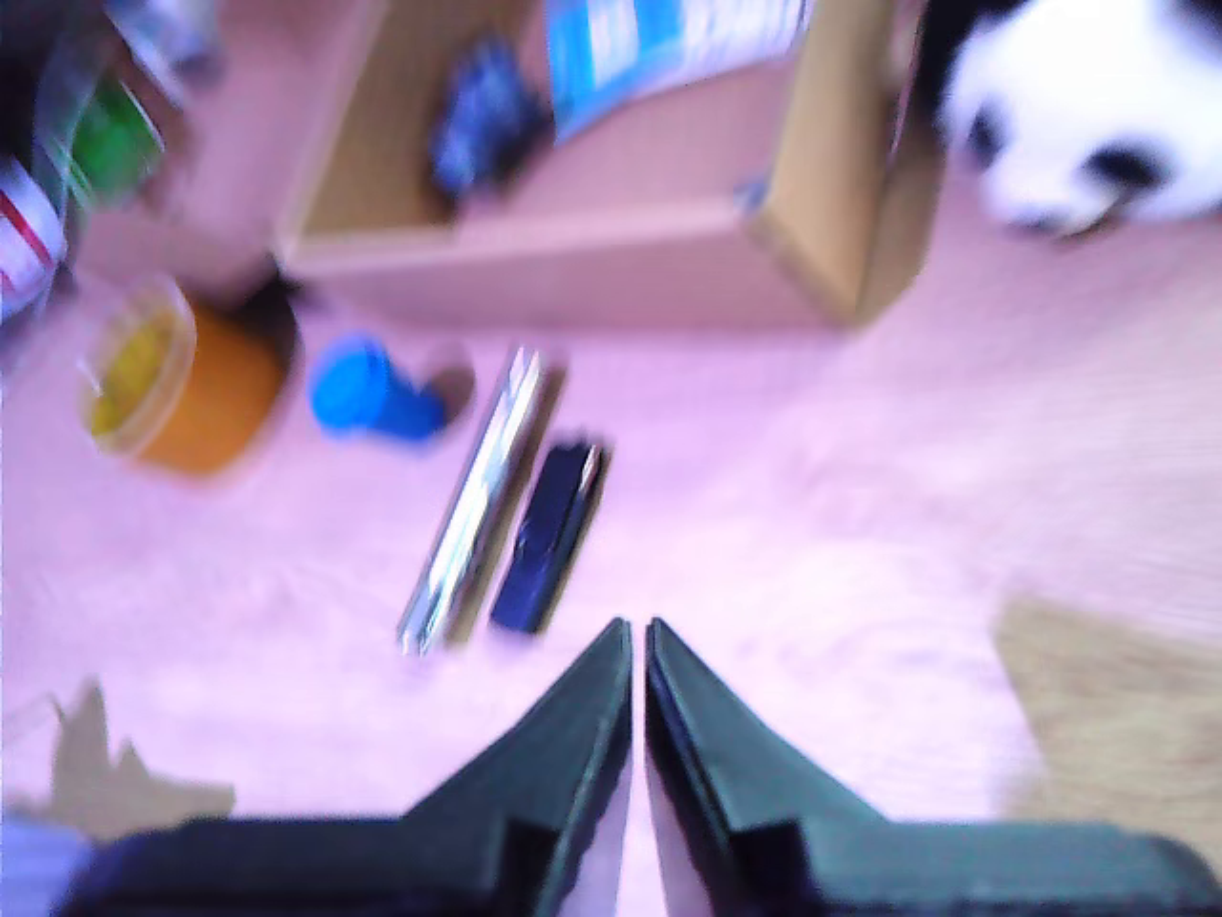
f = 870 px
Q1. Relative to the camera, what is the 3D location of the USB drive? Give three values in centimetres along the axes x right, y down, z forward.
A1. (-2.0, 1.4, 28.7)

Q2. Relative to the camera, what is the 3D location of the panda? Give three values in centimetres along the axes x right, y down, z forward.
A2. (10.4, -8.1, 19.9)

